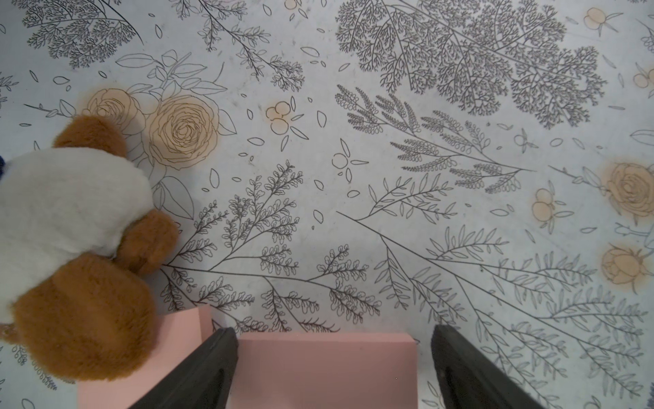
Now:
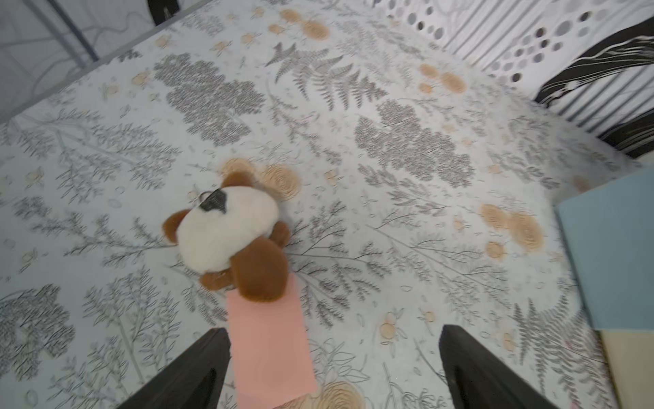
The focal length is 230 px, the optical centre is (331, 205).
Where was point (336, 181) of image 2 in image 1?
[287, 124]
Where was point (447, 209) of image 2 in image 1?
[521, 177]
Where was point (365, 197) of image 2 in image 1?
[343, 155]
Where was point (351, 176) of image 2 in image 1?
[319, 112]
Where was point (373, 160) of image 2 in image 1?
[370, 76]
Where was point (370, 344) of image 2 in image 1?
out of view
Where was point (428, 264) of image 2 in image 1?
[461, 295]
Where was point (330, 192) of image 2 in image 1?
[274, 148]
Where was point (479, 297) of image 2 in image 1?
[566, 367]
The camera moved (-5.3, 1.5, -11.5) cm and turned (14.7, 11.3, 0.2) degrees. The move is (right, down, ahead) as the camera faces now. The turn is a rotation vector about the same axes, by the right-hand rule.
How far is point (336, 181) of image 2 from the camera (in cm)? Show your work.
Same point in image 1: (287, 124)
Lens distortion: small
Without the rotation = (287, 124) rotated by (-14.7, -11.3, -0.2) degrees = (241, 184)
Shift in x = 241 − 336 = -95 px
Pixels from centre = 241 − 331 = -90 px
Depth = (focal length × move right − pixels from centre × move ahead) ÷ shift = (230 × (-5.3) − (-90) × (-11.5)) ÷ (-95) = (-1219 − 1035) ÷ (-95) = -2254 ÷ (-95) = 23.7 cm
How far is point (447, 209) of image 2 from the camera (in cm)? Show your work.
Same point in image 1: (521, 177)
Lens distortion: small
Without the rotation = (521, 177) rotated by (-14.7, -11.3, -0.2) degrees = (455, 236)
Shift in y = 236 − 209 = 27 px
Pixels from centre = 236 − 205 = 31 px
Depth = (focal length × move down − pixels from centre × move ahead) ÷ shift = (230 × 1.5 − 31 × (-11.5)) ÷ 27 = (345 − (-356.5)) ÷ 27 = 701.5 ÷ 27 = 26.0 cm
